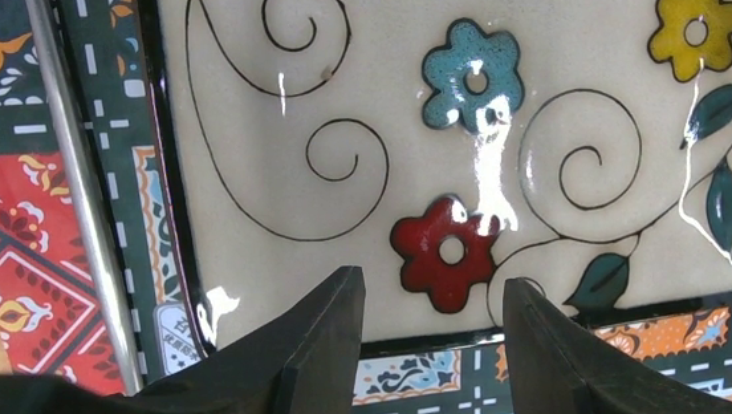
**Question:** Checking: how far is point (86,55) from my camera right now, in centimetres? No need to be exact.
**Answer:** Estimated at 18 cm.

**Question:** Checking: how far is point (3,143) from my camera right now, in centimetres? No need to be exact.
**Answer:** Estimated at 18 cm.

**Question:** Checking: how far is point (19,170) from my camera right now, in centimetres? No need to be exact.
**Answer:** Estimated at 18 cm.

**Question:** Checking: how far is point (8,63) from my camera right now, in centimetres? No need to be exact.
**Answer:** Estimated at 18 cm.

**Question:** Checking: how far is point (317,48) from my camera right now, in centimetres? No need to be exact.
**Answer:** Estimated at 18 cm.

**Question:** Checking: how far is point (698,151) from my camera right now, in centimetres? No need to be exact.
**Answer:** Estimated at 19 cm.

